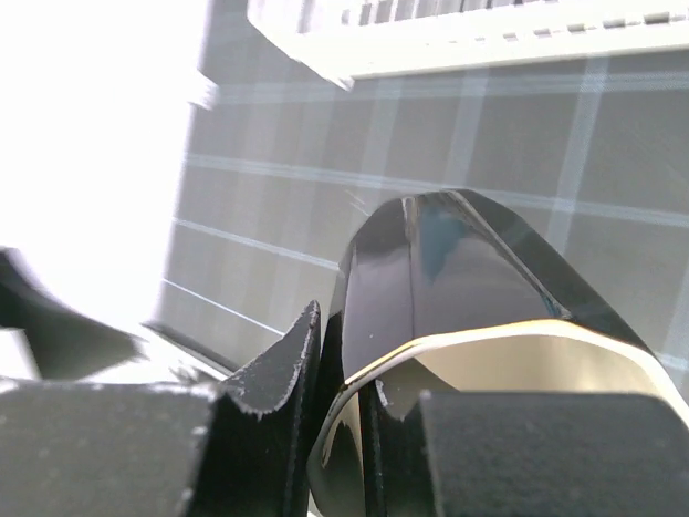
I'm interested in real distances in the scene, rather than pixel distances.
The spot at 353,66 and the spot at 434,388 sit about 50.9 cm from each other.
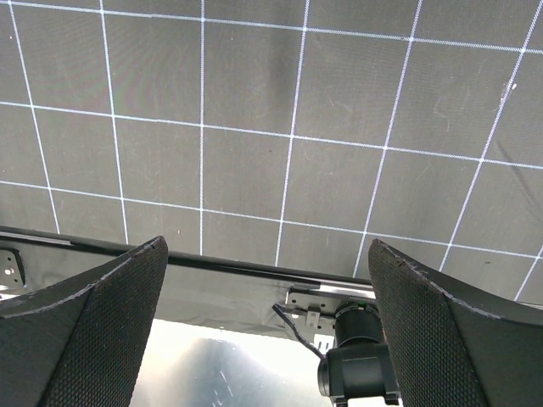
The spot at 527,385 and the spot at 157,39 sit about 39.5 cm from each other.
